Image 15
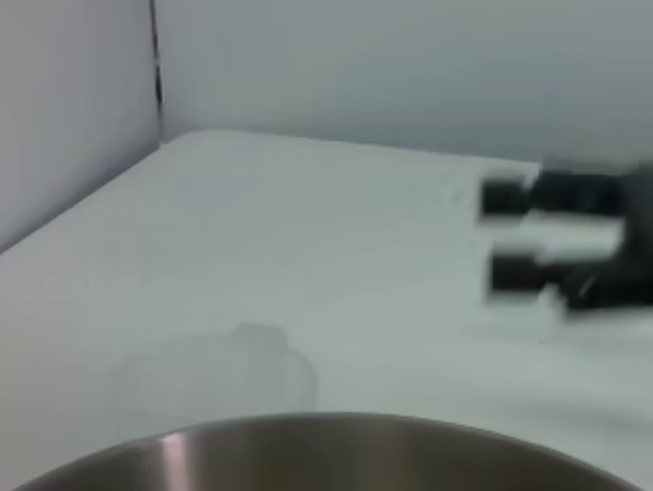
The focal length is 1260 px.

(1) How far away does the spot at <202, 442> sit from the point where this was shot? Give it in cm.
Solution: approx. 36.9 cm
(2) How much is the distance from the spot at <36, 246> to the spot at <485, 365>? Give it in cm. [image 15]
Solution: approx. 27.7 cm
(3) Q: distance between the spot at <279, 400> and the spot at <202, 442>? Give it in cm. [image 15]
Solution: approx. 19.0 cm
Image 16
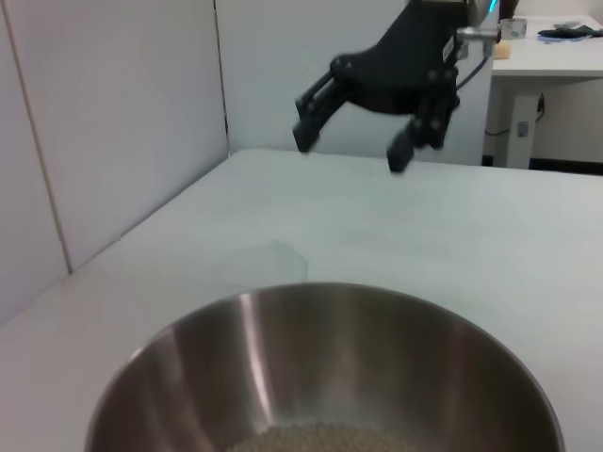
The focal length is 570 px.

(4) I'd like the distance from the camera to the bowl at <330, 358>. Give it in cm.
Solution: approx. 37.7 cm
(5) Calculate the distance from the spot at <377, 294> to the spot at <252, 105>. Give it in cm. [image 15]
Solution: approx. 28.2 cm
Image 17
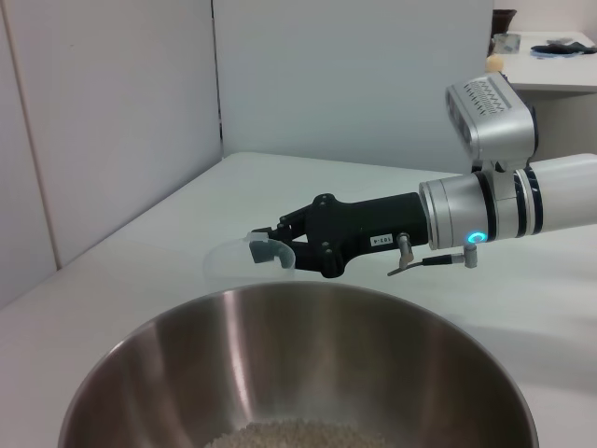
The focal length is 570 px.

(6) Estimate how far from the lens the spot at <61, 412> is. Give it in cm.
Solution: approx. 39.7 cm
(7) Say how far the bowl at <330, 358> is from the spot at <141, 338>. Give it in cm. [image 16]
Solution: approx. 18.0 cm
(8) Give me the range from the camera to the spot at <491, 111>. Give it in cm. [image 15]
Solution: approx. 86.5 cm
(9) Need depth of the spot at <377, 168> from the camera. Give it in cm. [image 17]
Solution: approx. 81.8 cm
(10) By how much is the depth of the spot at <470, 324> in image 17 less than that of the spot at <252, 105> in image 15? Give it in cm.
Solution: 41.6 cm
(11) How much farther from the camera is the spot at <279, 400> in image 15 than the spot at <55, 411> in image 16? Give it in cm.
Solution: 14.9 cm
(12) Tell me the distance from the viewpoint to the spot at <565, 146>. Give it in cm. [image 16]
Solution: approx. 192.3 cm
